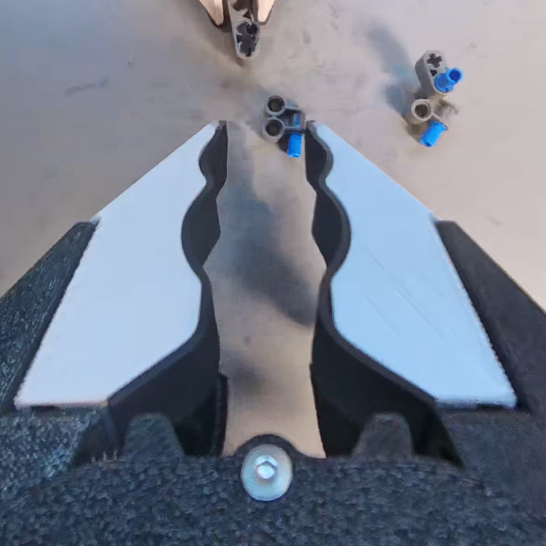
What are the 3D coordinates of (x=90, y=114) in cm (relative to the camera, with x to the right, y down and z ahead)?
(-6.3, -5.5, 15.0)

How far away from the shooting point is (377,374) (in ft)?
0.234

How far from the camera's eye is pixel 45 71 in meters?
0.147

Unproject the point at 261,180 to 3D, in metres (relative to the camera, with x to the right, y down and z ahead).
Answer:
(-0.004, -0.033, 0.155)

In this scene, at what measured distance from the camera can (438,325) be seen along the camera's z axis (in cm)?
7.7

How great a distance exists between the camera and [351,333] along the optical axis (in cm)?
7.6

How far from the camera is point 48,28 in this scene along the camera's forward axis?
5.74 inches

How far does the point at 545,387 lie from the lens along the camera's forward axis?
70 millimetres

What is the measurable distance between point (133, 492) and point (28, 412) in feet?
0.070

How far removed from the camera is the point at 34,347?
73mm

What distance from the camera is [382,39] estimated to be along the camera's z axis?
0.151 meters

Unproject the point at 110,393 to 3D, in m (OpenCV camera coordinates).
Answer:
(-0.022, 0.015, 0.068)

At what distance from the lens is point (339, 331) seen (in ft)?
0.249
